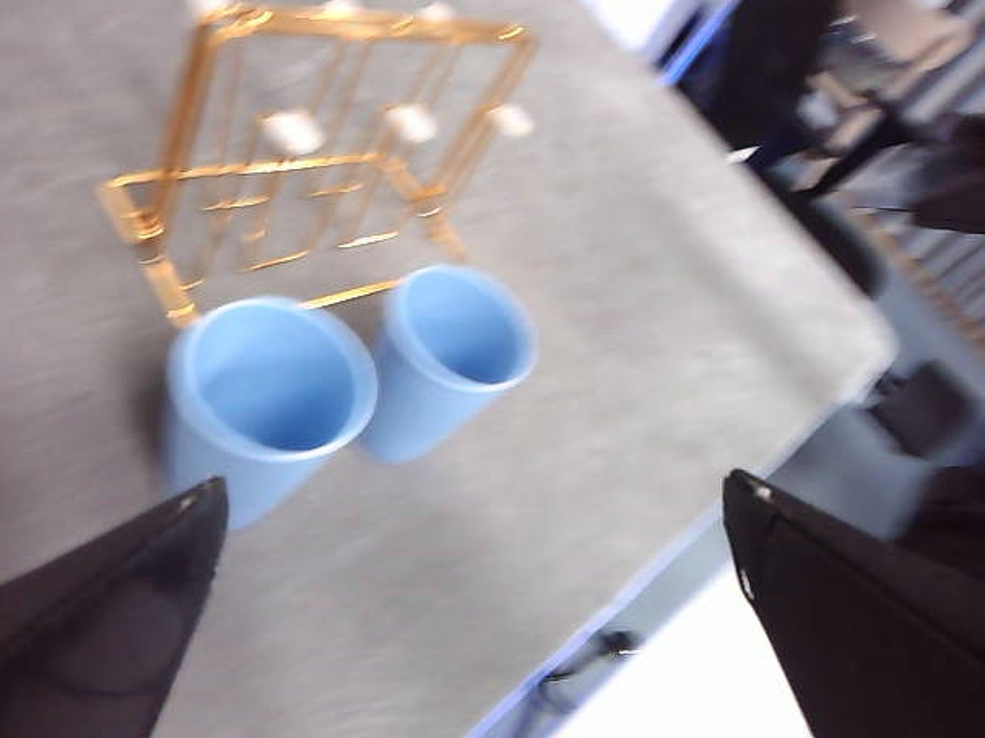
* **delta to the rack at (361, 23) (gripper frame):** Left by 6.2 centimetres, up by 9.6 centimetres, forward by 31.9 centimetres.
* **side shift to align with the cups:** Left by 10.6 centimetres.
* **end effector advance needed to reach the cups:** 23.3 centimetres.
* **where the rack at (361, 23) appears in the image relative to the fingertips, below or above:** Above.
